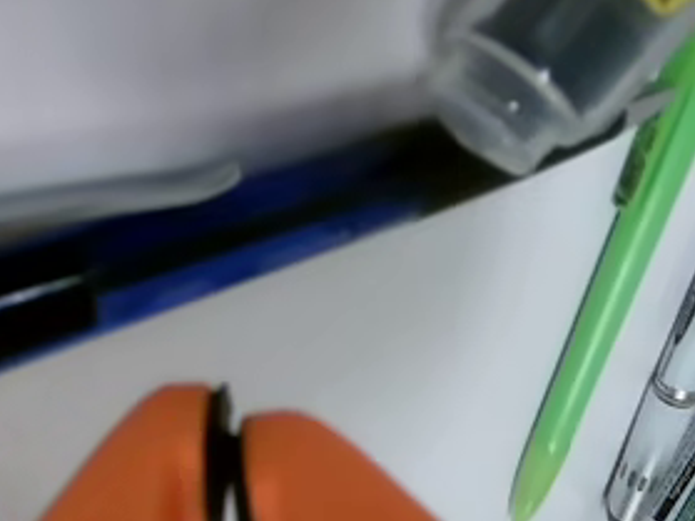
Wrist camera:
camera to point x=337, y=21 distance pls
8.6cm
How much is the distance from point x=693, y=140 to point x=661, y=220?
1.6cm
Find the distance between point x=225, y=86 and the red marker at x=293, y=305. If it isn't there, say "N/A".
N/A
